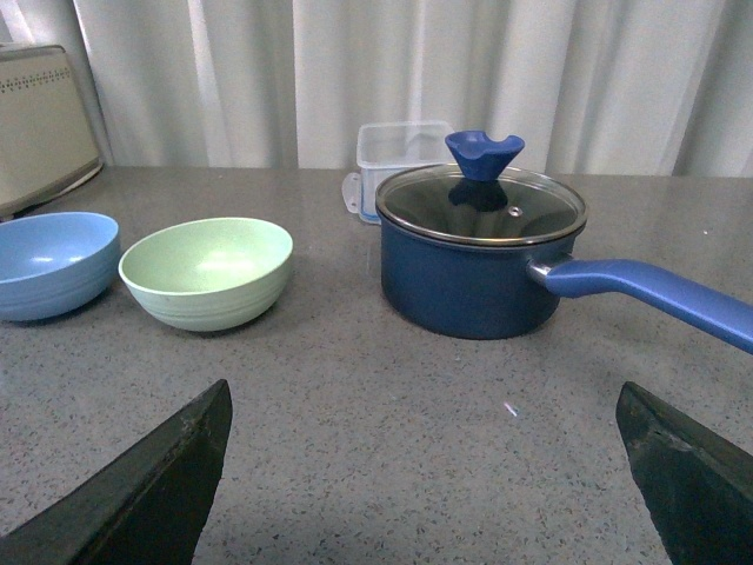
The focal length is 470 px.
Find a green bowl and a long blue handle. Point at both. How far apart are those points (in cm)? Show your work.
Green bowl: pixel (205, 276), depth: about 43.1 cm
Long blue handle: pixel (714, 312), depth: about 23.6 cm
Offset across the image: about 33.1 cm
Depth offset = 43.1 - 23.6 = 19.5 cm
Straight-line distance = sqrt(offset across the image^2 + depth offset^2) = sqrt(33.1^2 + 19.5^2) = 38.4 cm
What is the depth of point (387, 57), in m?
0.675
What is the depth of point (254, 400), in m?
0.311
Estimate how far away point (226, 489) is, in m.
0.255
